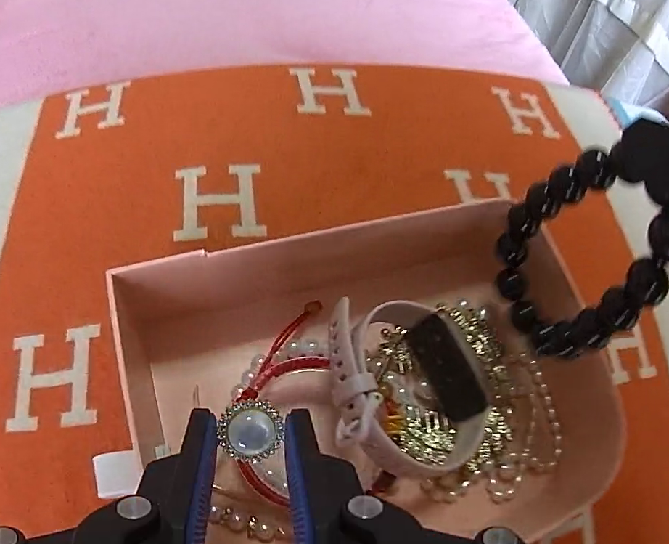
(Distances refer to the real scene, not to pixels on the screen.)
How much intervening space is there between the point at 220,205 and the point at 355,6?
51.7 cm

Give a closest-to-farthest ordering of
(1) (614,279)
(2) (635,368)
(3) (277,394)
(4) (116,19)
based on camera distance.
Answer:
(3) (277,394)
(2) (635,368)
(1) (614,279)
(4) (116,19)

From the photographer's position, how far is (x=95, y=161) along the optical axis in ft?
0.720

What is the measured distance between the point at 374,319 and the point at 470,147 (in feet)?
0.499

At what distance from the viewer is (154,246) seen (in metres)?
0.199

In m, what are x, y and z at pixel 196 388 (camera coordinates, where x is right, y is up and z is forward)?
(-0.054, -0.047, 0.169)

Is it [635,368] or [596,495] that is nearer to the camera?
[596,495]

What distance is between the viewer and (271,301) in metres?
0.181

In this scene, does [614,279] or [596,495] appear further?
[614,279]

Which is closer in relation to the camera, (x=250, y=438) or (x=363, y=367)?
(x=250, y=438)

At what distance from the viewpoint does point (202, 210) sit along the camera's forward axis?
0.696 feet

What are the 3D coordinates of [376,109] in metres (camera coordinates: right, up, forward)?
(0.029, 0.101, 0.269)

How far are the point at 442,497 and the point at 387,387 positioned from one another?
0.175 feet

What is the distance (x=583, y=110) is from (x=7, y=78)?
0.647m

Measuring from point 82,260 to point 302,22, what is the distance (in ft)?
1.587

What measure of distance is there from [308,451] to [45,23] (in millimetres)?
715

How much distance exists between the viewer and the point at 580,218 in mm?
256

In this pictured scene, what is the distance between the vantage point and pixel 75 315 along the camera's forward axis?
17.6 cm

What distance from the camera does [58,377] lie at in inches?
6.36

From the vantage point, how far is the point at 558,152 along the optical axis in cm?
28.3

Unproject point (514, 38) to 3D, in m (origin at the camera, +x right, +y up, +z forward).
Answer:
(0.305, 0.372, 0.613)

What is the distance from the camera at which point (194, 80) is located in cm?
26.2

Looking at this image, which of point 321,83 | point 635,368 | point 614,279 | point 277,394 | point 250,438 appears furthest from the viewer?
point 321,83
